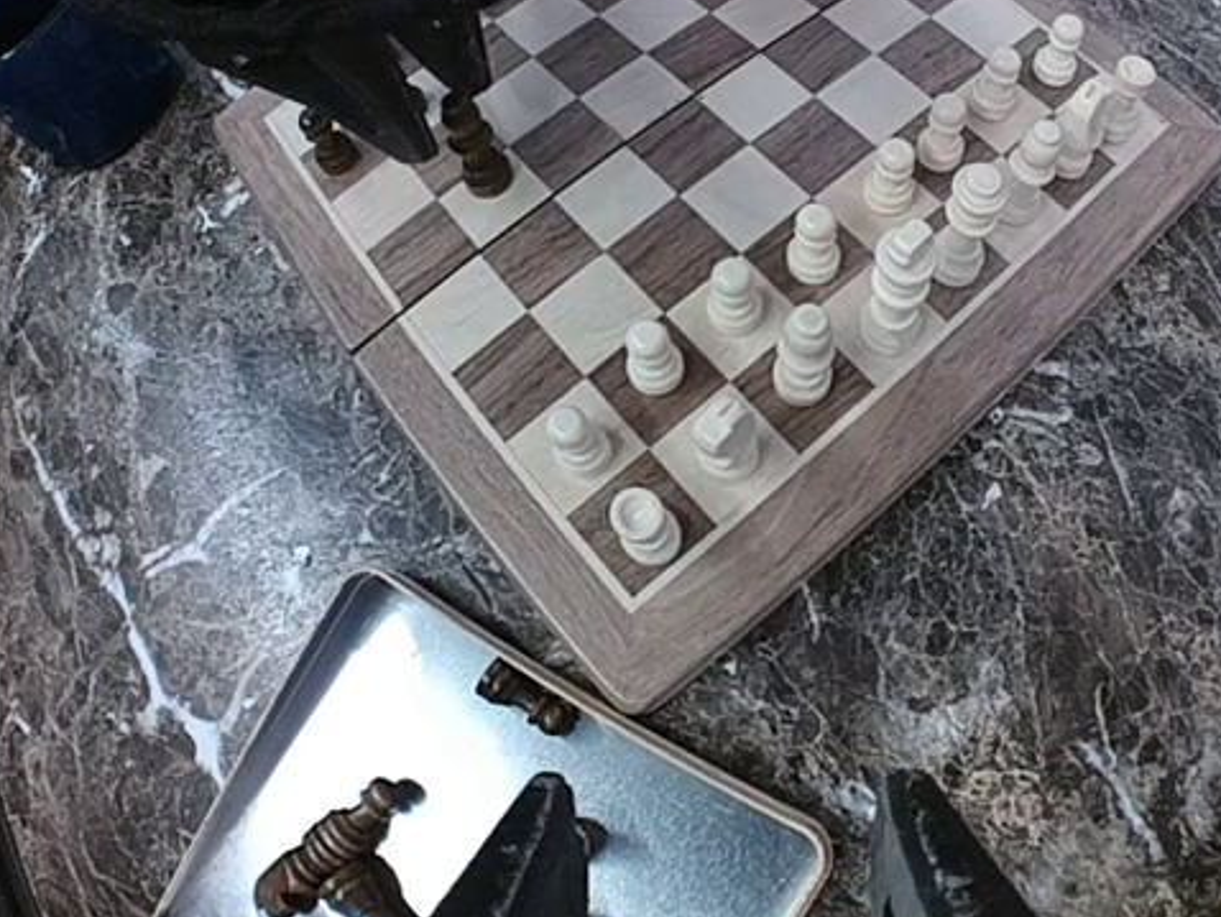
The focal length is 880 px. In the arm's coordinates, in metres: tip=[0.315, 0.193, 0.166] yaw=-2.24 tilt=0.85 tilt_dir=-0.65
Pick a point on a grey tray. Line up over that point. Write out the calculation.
Grey tray: pixel (711, 872)
Where the gripper would land: (744, 763)
Gap right in the picture ≈ -0.009 m
Gap up in the picture ≈ -0.032 m
Picture right, in the arm's axes = (cos(yaw), sin(yaw)) = (cos(-2.24), sin(-2.24)) = (-0.620, -0.784)
Picture up, in the arm's axes = (-sin(yaw), cos(yaw)) = (0.784, -0.620)
Move = gap right · picture right + gap up · picture up = -0.009 · (-0.620, -0.784) + (-0.032) · (0.784, -0.620) = (-0.020, 0.027) m
Goal = tip + move = (0.315, 0.193) + (-0.020, 0.027) = (0.295, 0.220) m
Distance to move = √((-0.020)² + 0.027²) = 0.034 m
Already lined up (within 0.02 m)? 0.034 ≥ 0.02, so no
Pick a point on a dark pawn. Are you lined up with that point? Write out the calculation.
Dark pawn: pixel (473, 139)
Where the gripper would land: (744, 763)
Gap right in the picture ≈ -0.085 m
Gap up in the picture ≈ 0.186 m
Picture right, in the arm's axes = (cos(yaw), sin(yaw)) = (cos(-2.24), sin(-2.24)) = (-0.620, -0.784)
Picture up, in the arm's axes = (-sin(yaw), cos(yaw)) = (0.784, -0.620)
Move = gap right · picture right + gap up · picture up = -0.085 · (-0.620, -0.784) + 0.186 · (0.784, -0.620) = (0.199, -0.049) m
Goal = tip + move = (0.315, 0.193) + (0.199, -0.049) = (0.514, 0.144) m
Distance to move = √(0.199² + (-0.049)²) = 0.205 m
Lined up (within 0.02 m)? 0.205 ≥ 0.02, so no
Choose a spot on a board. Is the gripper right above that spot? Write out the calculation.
Board: pixel (706, 80)
Where the gripper would land: (744, 763)
Gap right in the picture ≈ -0.011 m
Gap up in the picture ≈ 0.222 m
Picture right, in the arm's axes = (cos(yaw), sin(yaw)) = (cos(-2.24), sin(-2.24)) = (-0.620, -0.784)
Picture up, in the arm's axes = (-sin(yaw), cos(yaw)) = (0.784, -0.620)
Move = gap right · picture right + gap up · picture up = -0.011 · (-0.620, -0.784) + 0.222 · (0.784, -0.620) = (0.181, -0.129) m
Goal = tip + move = (0.315, 0.193) + (0.181, -0.129) = (0.496, 0.064) m
Distance to move = √(0.181² + (-0.129)²) = 0.222 m
Lined up (within 0.02 m)? 0.222 ≥ 0.02, so no
